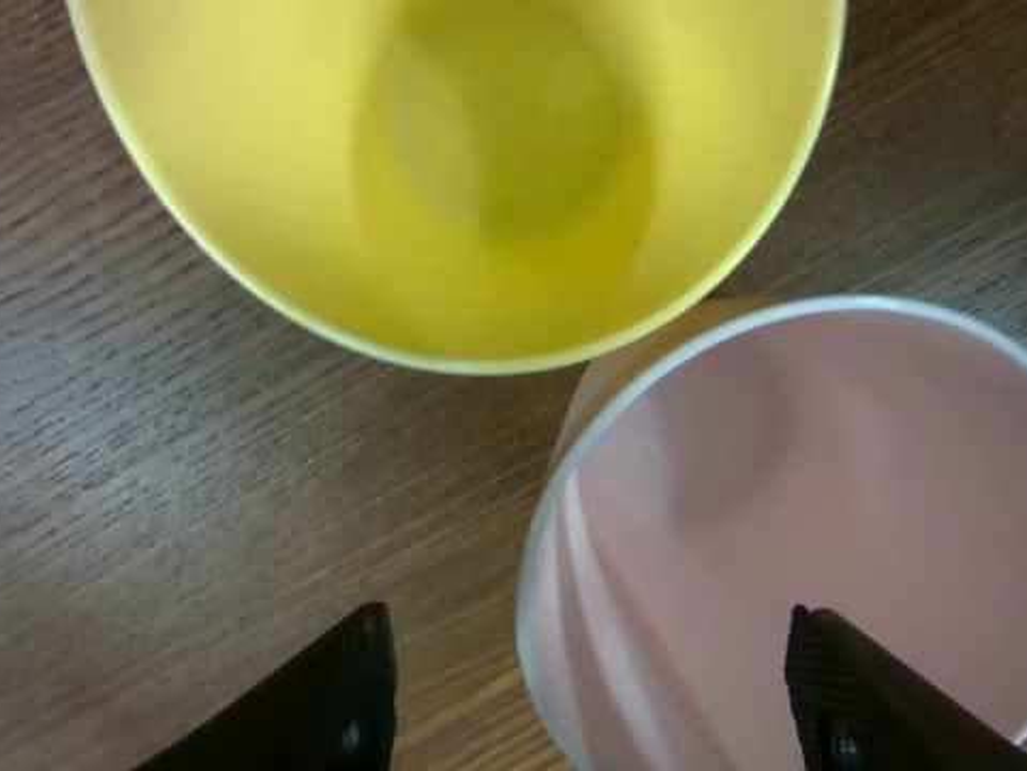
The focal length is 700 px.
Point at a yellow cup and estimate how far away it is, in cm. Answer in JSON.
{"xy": [480, 174], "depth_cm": 14.9}
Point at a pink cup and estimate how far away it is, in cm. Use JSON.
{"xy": [826, 452], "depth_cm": 16.3}
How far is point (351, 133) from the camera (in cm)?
12.9
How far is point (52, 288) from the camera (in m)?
0.150
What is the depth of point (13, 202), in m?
0.146
